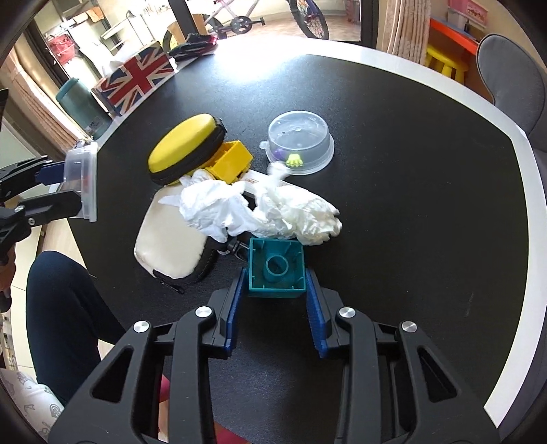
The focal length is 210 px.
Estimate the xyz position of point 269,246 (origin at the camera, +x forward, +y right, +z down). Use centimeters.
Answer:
(11.8, -0.2, 1.4)

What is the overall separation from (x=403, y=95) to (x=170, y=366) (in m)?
0.374

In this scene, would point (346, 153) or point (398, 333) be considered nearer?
point (398, 333)

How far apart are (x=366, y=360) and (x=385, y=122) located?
0.691 ft

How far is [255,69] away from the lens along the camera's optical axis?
0.264m

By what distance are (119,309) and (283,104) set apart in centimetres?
27.5

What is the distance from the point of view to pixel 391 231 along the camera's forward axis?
135mm

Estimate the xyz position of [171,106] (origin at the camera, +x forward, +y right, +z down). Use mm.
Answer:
(266, -160, -180)

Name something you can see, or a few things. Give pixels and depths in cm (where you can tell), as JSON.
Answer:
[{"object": "yellow block", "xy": [230, 160], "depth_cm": 15.1}, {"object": "teal toy block", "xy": [276, 268], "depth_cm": 11.8}, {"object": "cream pouch", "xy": [170, 246], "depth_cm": 14.3}, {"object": "yellow round zip case", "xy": [184, 148], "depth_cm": 13.9}, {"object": "green bottle", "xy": [80, 102]}]

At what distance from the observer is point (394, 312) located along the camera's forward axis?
0.113m

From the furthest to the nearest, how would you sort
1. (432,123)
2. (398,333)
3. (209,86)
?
1. (209,86)
2. (432,123)
3. (398,333)

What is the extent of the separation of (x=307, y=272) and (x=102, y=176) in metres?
0.321

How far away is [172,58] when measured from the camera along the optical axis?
1.207ft

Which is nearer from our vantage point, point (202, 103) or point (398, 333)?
point (398, 333)

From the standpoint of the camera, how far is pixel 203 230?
0.419 feet

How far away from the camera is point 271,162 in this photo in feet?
0.572

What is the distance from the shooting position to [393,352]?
60 millimetres

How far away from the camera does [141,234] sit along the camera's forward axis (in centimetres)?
15.3
